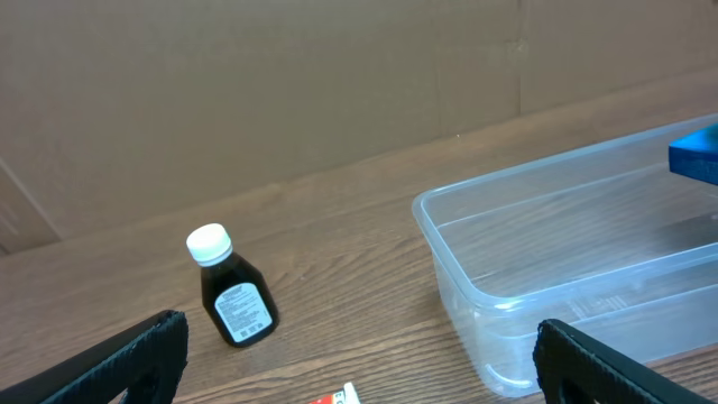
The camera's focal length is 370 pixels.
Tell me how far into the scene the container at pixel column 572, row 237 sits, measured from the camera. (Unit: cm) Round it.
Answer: Approximately 35 cm.
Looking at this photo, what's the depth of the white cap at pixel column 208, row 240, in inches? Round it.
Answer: Depth: 11 in.
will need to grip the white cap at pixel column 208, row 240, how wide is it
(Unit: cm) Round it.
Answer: 3 cm
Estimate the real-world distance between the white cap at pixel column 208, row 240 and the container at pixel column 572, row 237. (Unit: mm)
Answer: approx 327 mm
